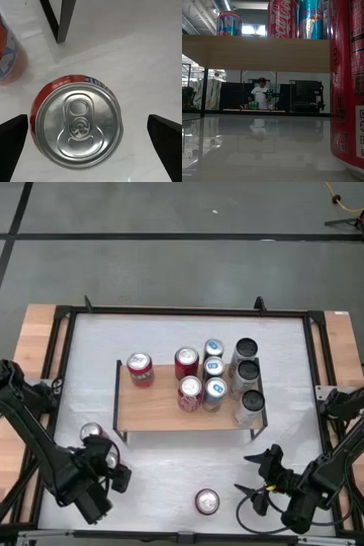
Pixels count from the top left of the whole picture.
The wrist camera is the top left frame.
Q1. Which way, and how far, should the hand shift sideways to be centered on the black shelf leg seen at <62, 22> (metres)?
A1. About 0.018 metres to the left.

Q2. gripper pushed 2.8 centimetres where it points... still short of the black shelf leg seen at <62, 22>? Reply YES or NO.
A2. YES

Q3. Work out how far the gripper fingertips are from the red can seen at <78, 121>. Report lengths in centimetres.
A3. About 0.7 centimetres straight-line.

